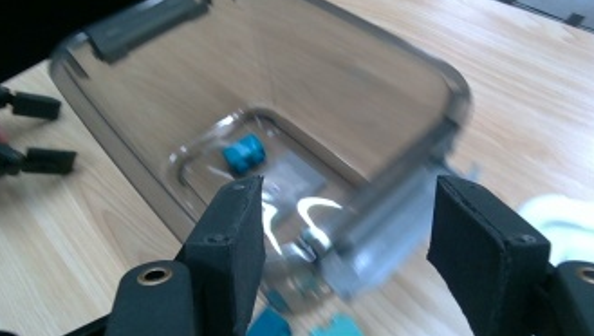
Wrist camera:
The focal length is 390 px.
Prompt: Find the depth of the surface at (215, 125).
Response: It's 38.5 centimeters away.

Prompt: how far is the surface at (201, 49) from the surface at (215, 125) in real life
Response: Looks like 7.5 centimeters.

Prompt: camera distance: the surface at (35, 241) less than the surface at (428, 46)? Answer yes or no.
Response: Yes.

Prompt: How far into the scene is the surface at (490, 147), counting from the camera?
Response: Roughly 33.1 centimeters from the viewpoint.

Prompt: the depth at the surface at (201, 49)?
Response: About 33.7 centimeters.

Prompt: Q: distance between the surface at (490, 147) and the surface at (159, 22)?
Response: I get 28.7 centimeters.

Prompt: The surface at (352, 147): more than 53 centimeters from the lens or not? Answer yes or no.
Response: No.

